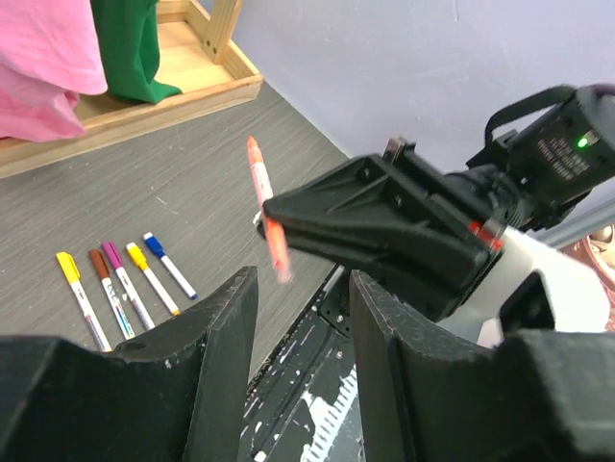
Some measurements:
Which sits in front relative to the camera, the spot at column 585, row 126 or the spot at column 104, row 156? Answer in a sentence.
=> Depth-wise, of the spot at column 585, row 126 and the spot at column 104, row 156, the nearer is the spot at column 585, row 126.
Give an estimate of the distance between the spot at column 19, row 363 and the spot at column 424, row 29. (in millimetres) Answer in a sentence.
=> The estimated distance from the spot at column 424, row 29 to the spot at column 19, row 363 is 753 mm.
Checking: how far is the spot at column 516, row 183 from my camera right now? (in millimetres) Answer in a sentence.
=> The spot at column 516, row 183 appears at a camera distance of 259 mm.
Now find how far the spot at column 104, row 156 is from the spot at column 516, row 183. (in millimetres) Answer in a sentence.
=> Between the spot at column 516, row 183 and the spot at column 104, row 156, the distance is 532 mm.
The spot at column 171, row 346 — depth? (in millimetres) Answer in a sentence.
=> The depth of the spot at column 171, row 346 is 74 mm.
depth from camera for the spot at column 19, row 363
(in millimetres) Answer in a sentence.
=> Judging by eye, the spot at column 19, row 363 is 34 mm from the camera.
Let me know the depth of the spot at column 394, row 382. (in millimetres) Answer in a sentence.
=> The spot at column 394, row 382 lies at roughly 70 mm from the camera.
